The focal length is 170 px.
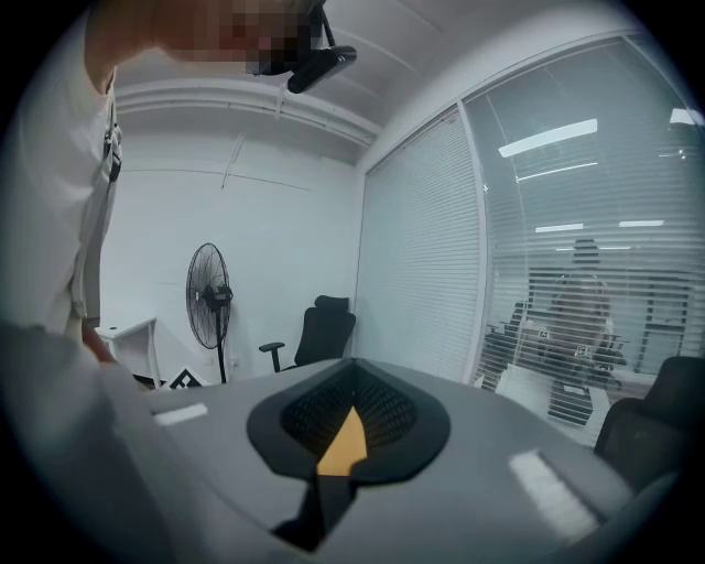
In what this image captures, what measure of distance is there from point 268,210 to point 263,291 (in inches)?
30.03

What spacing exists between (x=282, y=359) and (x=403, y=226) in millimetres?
1645

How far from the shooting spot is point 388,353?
107.5 cm

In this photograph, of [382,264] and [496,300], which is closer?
[496,300]

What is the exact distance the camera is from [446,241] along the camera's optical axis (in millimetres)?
762

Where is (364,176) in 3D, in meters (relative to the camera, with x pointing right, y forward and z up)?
(0.103, 1.550, 1.054)

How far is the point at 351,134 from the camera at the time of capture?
4.417 ft

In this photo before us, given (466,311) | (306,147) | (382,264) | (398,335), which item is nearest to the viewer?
(466,311)

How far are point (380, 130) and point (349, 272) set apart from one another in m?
1.464

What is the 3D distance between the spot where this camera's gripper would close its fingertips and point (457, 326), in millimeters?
764

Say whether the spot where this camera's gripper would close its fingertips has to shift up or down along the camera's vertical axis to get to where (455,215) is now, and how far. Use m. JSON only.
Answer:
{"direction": "up", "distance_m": 0.369}

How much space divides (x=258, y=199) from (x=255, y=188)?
124mm

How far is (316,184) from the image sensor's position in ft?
5.220

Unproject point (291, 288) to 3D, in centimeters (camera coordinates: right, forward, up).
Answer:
(-60.2, 154.1, -8.4)

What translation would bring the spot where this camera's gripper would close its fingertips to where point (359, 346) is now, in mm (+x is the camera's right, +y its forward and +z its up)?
(57, 1298, -539)

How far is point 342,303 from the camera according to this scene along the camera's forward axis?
5.142 ft

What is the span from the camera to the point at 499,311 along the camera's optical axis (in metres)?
0.519

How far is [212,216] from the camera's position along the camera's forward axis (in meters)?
1.200

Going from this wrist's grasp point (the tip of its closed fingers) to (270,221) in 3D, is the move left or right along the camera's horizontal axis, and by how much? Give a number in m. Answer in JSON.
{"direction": "left", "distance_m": 0.782}

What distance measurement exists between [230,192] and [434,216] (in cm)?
172.8

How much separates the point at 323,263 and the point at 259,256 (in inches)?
24.30

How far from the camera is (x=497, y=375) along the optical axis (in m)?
0.483

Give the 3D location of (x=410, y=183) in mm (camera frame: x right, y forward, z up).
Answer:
(379, 999, 646)

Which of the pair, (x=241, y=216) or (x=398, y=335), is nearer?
(x=398, y=335)

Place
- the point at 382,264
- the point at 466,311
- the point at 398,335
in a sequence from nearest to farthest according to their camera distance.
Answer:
the point at 466,311 → the point at 398,335 → the point at 382,264

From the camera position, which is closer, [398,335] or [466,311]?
[466,311]

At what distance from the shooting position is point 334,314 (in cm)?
151.6
